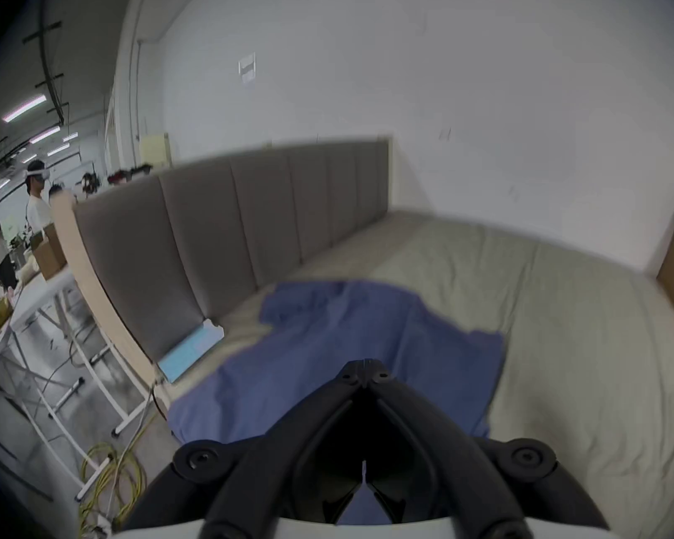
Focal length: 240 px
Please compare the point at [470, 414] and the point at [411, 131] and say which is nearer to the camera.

point at [470, 414]

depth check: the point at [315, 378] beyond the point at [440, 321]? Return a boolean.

false

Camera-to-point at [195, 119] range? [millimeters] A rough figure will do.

1931

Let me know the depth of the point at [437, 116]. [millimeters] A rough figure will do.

829

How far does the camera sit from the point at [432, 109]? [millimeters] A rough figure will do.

826

